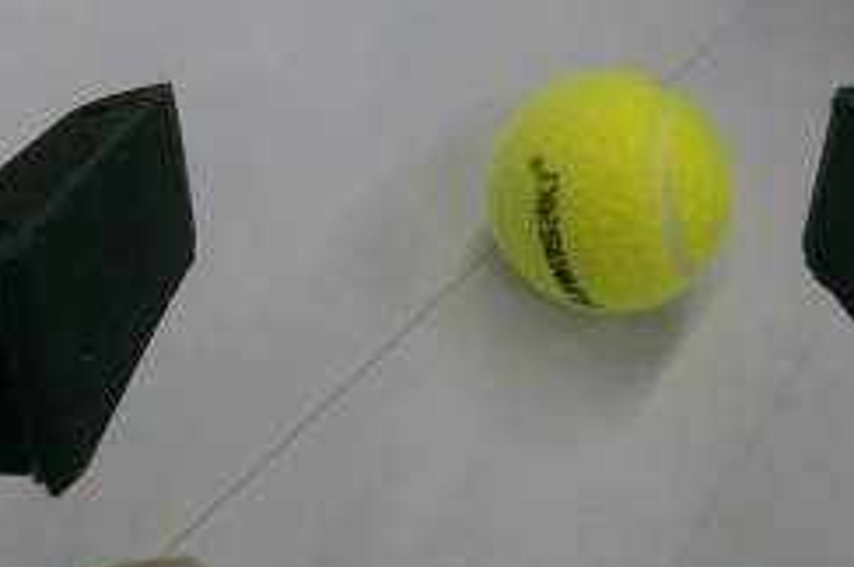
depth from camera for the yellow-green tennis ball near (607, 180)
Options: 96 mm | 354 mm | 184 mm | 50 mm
184 mm
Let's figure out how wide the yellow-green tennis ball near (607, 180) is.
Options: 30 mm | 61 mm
61 mm
